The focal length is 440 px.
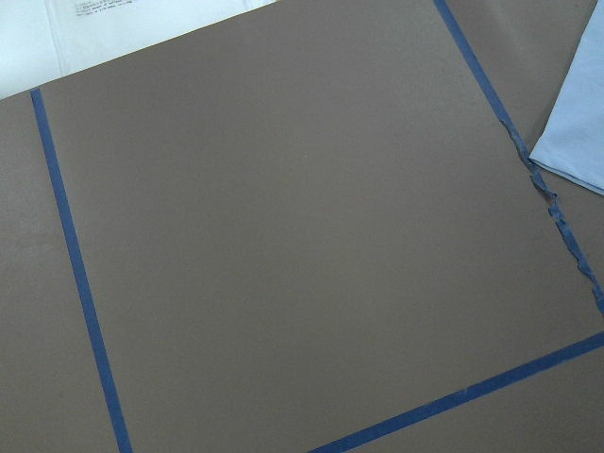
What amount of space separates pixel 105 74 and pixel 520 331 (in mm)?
448

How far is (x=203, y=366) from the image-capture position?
0.364m

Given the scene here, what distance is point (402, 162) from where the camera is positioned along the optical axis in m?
0.398

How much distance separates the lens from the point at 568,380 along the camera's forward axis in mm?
348

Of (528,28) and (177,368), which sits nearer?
(177,368)

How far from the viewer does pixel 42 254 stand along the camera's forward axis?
0.393 meters

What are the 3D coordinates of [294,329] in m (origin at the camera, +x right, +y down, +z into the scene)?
(-0.006, 0.084, 0.367)

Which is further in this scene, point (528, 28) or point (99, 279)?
point (528, 28)

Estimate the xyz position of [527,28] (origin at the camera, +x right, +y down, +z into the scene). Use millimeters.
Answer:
(218, -194, 424)

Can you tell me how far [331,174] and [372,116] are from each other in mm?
68

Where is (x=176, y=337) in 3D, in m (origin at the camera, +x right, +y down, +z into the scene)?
(-0.106, 0.091, 0.371)

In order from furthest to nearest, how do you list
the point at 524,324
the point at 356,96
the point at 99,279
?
the point at 356,96 → the point at 99,279 → the point at 524,324

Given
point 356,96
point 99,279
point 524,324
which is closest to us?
point 524,324

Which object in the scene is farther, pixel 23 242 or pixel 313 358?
pixel 23 242

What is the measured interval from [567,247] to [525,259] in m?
0.038

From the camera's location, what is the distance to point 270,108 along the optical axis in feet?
1.367

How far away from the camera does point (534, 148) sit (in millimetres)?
393

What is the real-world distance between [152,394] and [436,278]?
0.836 ft

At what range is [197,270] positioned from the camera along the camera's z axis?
383mm

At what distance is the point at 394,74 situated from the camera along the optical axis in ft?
1.375

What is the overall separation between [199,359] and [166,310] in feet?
0.164

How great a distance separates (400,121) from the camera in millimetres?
407

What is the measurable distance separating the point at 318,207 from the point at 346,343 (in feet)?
0.392
